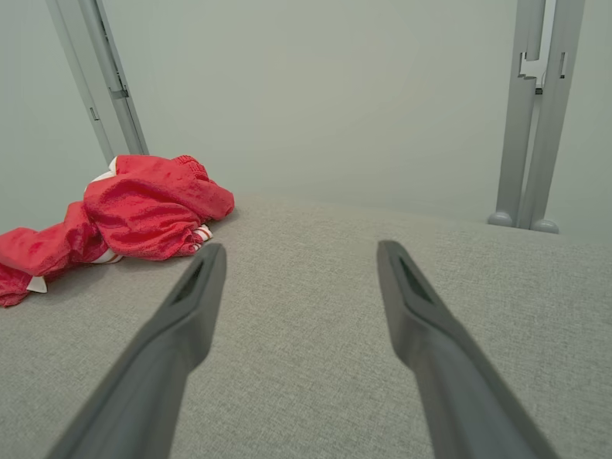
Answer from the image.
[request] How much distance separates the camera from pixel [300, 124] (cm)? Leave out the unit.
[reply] 82.3
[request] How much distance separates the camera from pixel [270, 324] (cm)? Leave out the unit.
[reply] 30.1
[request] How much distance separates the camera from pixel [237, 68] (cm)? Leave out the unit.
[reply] 83.9
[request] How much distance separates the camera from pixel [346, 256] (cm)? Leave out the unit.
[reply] 37.4
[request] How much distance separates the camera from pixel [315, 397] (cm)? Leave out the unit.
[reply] 24.1
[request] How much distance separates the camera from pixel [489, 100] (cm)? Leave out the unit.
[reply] 61.5
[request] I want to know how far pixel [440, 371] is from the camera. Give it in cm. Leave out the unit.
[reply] 7.2
